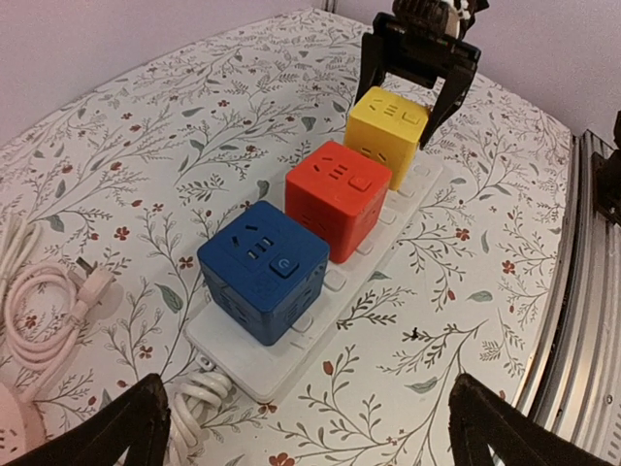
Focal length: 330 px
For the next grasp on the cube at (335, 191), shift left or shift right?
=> right
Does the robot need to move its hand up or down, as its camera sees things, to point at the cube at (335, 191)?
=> up
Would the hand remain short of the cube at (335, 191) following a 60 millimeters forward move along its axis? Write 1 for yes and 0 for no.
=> 1
